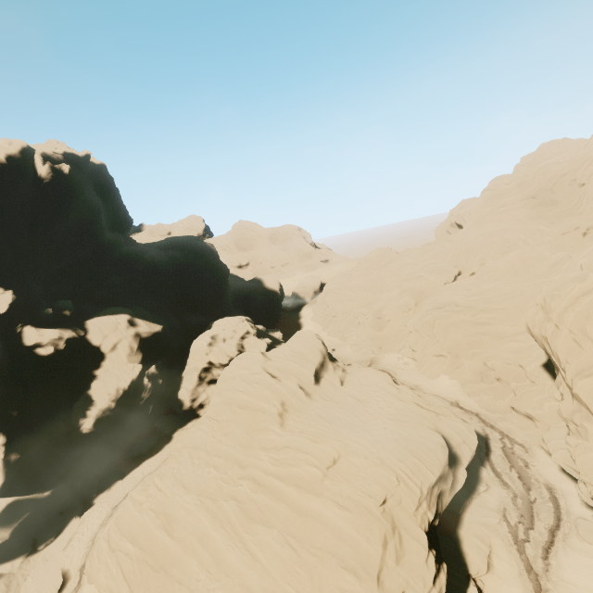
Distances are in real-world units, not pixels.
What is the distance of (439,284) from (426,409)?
24.2 metres

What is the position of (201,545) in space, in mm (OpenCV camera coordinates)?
(-6191, 16218, 19328)

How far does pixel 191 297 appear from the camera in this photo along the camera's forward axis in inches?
2361

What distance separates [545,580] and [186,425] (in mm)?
40056

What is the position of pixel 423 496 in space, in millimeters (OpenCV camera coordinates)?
(8553, 13406, 19906)

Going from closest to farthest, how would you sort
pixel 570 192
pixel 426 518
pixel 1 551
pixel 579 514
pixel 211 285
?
1. pixel 426 518
2. pixel 579 514
3. pixel 1 551
4. pixel 570 192
5. pixel 211 285

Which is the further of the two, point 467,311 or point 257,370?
point 467,311

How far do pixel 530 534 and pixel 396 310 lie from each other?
1219 inches

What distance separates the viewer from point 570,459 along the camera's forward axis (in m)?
19.8

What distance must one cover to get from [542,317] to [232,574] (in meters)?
25.9

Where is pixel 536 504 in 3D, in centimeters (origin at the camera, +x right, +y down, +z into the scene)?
(1884, 1630, 2323)

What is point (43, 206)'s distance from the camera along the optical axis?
3903cm

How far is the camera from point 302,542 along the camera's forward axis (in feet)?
59.2

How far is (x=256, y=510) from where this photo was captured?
2003cm

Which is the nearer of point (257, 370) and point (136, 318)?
point (257, 370)

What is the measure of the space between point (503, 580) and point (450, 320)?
25128mm

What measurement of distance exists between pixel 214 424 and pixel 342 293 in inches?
1596

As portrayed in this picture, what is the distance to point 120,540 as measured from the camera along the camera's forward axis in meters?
23.8

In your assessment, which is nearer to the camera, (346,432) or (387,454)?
(387,454)

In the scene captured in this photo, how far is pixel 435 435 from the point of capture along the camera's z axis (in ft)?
75.9

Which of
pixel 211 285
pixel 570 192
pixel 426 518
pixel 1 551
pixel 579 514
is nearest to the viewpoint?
pixel 426 518

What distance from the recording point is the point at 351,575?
52.7ft

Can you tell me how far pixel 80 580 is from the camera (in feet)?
84.7
